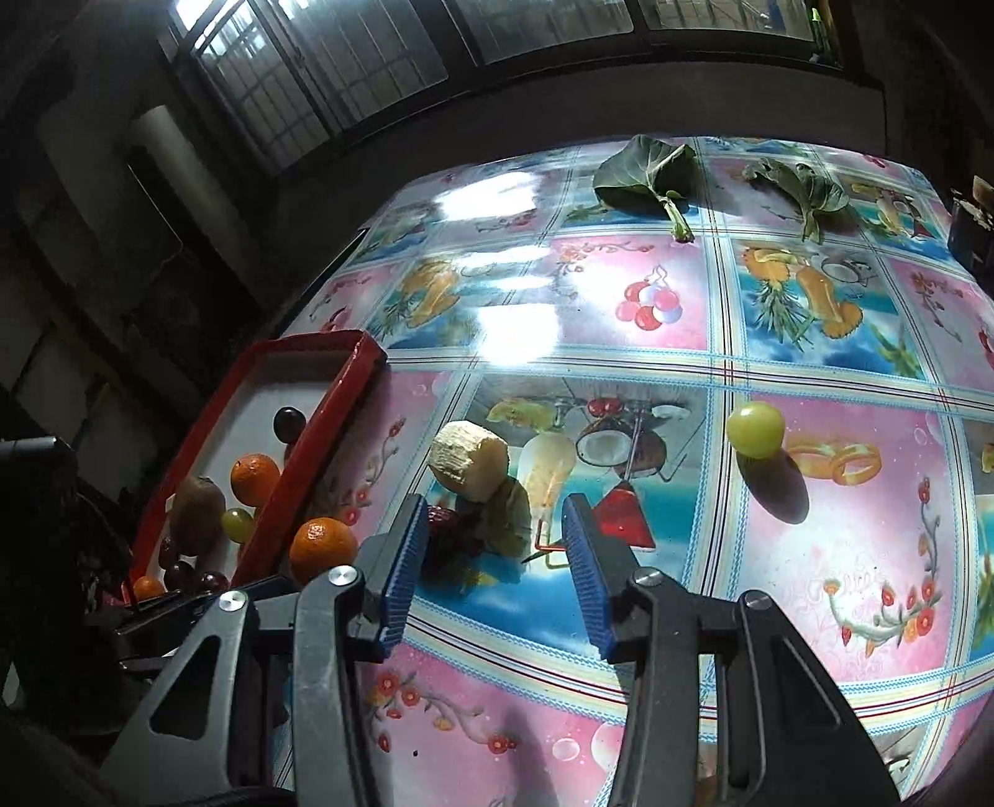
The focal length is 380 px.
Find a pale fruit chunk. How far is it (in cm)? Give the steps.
Position in the image: (467, 458)
Endpoints: (433, 440), (503, 480)
Span in the image = √((503 - 433)² + (480 - 440)²) = 81 px
Physical span ≈ 3.5 cm
Depth = focal length × physical span / span in the image = 380 × 3.5 / 81 = 16.4 cm
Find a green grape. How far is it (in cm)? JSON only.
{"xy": [753, 429], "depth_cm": 12.1}
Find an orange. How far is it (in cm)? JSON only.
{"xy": [322, 544], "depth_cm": 15.1}
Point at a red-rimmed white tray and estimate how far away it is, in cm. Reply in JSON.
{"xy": [319, 374], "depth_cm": 28.6}
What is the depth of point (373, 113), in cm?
109.8
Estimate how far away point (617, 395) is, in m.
0.175
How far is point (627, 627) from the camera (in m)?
0.064
